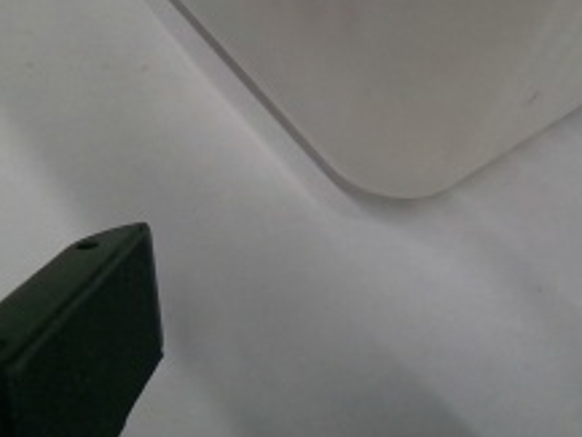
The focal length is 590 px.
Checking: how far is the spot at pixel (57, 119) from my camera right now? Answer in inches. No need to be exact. 6
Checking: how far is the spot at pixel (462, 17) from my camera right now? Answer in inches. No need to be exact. 4
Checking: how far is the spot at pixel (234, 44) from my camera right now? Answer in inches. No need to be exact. 6
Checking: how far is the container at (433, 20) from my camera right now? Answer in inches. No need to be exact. 4
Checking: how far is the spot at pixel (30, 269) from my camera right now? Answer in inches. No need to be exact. 5
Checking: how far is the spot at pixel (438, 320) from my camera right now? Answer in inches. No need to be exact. 5
